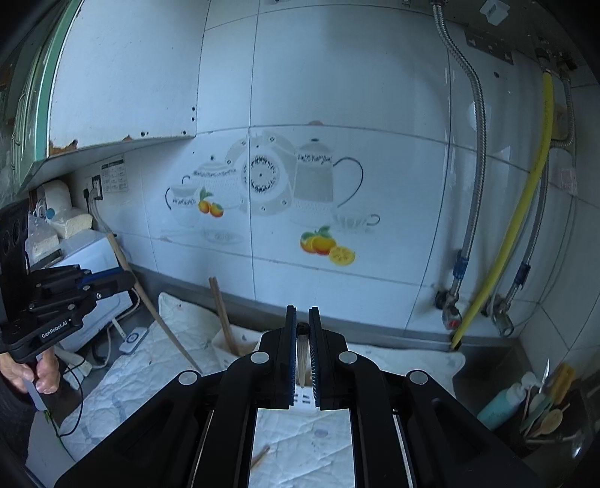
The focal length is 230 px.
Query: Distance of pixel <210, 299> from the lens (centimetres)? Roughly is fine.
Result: 52 cm.
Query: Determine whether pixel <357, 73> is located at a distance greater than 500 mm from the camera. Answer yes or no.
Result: No.
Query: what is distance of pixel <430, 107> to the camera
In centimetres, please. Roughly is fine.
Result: Looks like 26 cm.
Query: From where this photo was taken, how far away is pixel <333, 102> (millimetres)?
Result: About 299 mm from the camera.
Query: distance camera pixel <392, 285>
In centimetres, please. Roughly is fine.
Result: About 40 cm.
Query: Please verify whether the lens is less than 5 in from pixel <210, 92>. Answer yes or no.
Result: No.
